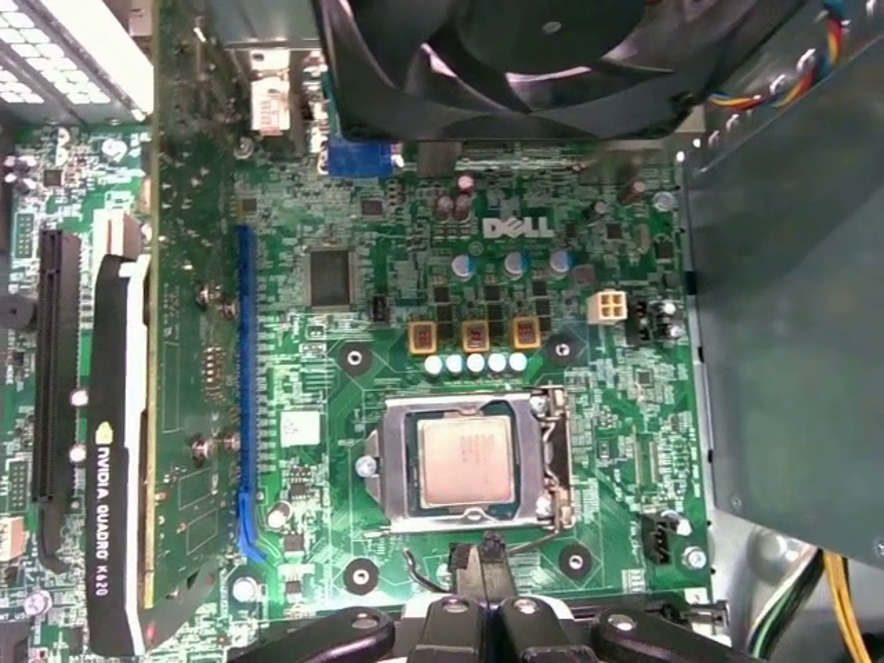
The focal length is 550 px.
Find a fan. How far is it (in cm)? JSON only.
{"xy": [553, 57], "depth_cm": 11.8}
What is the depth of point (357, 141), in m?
0.149
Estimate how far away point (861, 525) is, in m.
0.141
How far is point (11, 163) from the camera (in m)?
0.189
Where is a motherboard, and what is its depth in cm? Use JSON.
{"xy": [416, 276], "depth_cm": 20.1}
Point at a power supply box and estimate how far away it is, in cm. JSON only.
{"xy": [788, 318], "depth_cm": 16.6}
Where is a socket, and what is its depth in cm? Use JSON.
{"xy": [470, 463], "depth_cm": 18.9}
